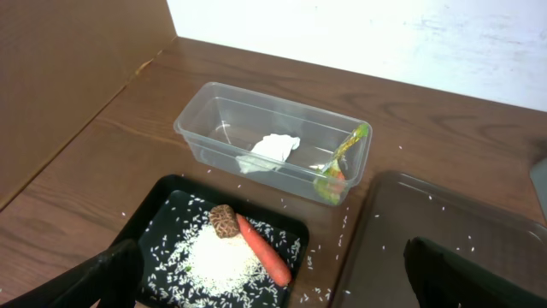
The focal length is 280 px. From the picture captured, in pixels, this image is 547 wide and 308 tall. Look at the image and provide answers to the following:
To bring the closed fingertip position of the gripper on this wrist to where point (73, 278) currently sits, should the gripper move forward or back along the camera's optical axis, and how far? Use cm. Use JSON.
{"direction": "back", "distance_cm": 3.0}

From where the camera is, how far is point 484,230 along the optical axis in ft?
1.481

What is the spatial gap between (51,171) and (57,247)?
0.167 meters

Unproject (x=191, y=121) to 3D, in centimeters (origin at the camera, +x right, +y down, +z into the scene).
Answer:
(-15.4, -6.1, 51.0)

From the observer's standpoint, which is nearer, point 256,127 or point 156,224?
point 156,224

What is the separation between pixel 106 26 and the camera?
58.9 cm

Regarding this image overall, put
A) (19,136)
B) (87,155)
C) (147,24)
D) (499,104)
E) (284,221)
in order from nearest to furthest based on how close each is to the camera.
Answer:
(284,221) < (19,136) < (87,155) < (499,104) < (147,24)

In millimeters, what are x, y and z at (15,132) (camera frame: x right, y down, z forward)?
(-456, -39, 482)

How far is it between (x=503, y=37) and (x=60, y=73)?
855 millimetres

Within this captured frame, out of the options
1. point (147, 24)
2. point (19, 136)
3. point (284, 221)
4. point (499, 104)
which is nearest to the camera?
point (284, 221)

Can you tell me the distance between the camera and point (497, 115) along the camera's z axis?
0.604 metres

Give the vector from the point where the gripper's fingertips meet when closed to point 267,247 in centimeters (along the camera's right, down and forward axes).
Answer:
(-1.1, 10.7, 32.3)

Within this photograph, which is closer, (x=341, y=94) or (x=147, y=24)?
(x=341, y=94)

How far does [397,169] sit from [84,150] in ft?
2.049

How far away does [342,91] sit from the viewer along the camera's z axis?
65.5 cm

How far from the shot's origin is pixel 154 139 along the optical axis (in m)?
0.576

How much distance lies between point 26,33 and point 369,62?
672 mm

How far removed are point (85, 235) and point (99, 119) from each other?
0.903ft

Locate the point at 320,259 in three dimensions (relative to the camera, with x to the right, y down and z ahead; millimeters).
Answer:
(70, 163, 429)

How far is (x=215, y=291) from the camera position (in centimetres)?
40.0

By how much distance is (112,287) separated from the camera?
7.8 centimetres

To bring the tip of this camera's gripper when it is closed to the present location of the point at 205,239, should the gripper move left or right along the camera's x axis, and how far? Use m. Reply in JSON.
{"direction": "left", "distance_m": 0.112}

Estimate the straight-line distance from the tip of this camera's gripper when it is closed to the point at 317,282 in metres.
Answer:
0.357

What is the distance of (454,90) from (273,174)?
0.494m

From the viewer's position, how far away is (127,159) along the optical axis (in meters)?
0.547

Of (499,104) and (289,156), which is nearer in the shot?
(289,156)

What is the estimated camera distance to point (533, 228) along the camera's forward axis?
0.448 meters
